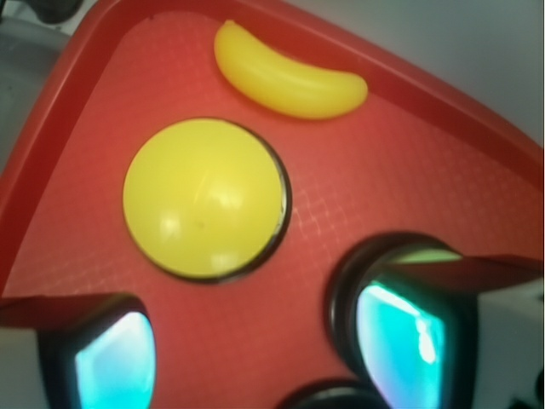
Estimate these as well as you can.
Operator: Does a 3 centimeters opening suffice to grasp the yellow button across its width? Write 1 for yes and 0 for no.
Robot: 0
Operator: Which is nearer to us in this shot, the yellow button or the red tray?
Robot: yellow button
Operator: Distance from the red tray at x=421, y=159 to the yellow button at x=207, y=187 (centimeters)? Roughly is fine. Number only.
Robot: 12
